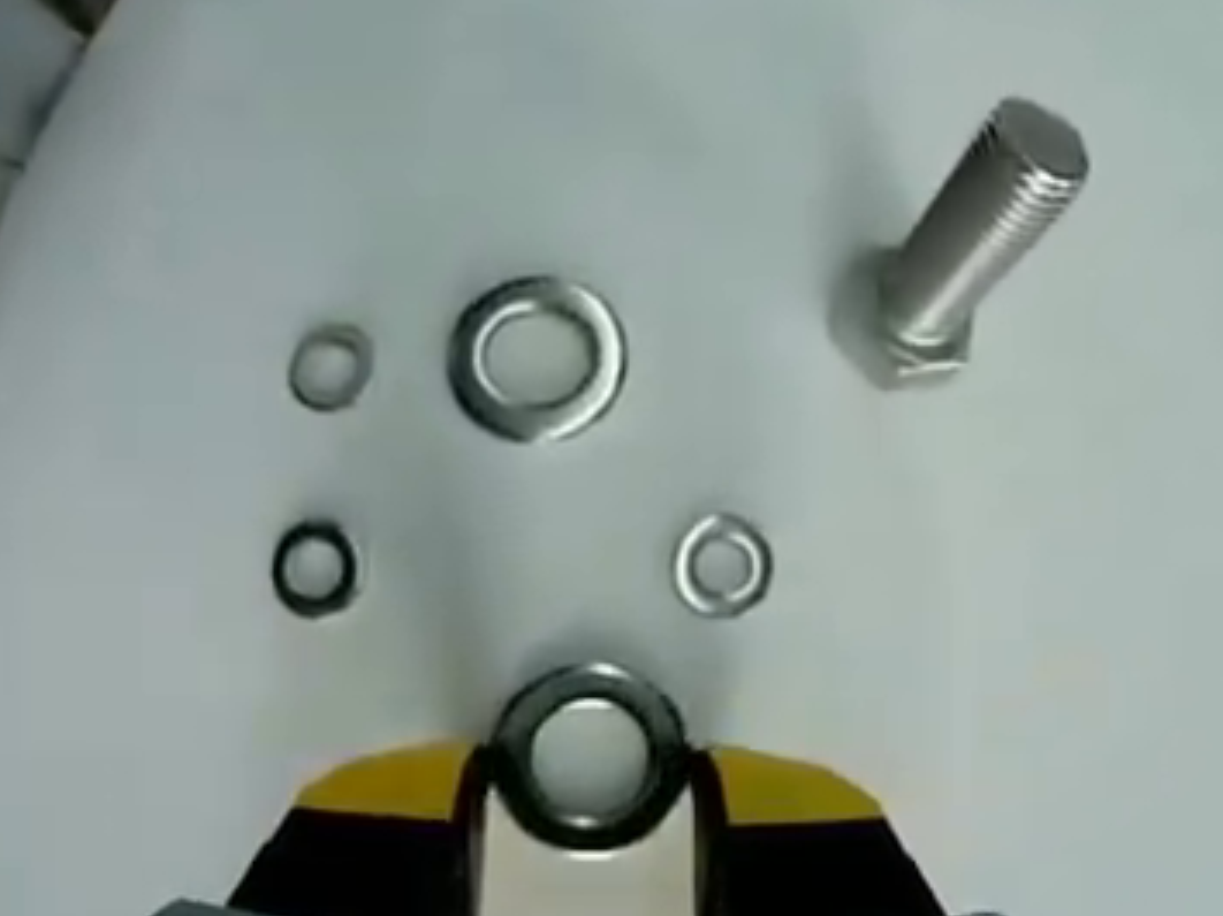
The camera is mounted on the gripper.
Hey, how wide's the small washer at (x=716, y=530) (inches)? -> 0.7 inches.
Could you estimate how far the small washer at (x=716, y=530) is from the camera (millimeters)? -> 132 millimeters.
